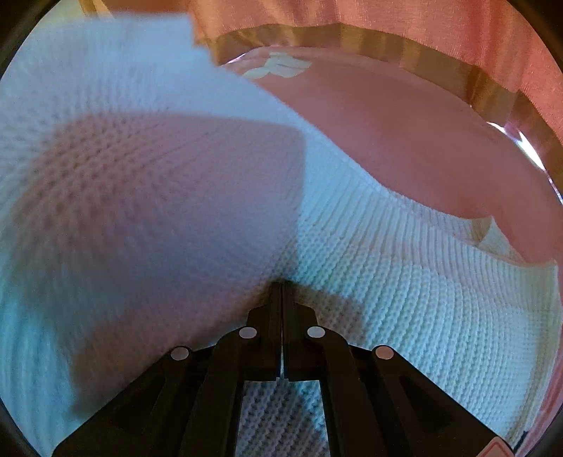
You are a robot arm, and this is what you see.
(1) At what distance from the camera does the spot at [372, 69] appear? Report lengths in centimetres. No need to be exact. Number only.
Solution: 23
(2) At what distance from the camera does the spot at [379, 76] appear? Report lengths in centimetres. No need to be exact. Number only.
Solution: 23
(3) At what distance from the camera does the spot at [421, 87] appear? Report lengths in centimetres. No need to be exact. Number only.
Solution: 21
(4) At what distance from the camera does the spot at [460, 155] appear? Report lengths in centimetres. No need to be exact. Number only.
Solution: 16
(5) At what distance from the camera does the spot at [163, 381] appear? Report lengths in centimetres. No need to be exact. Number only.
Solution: 5
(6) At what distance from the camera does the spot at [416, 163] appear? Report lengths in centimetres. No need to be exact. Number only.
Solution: 16
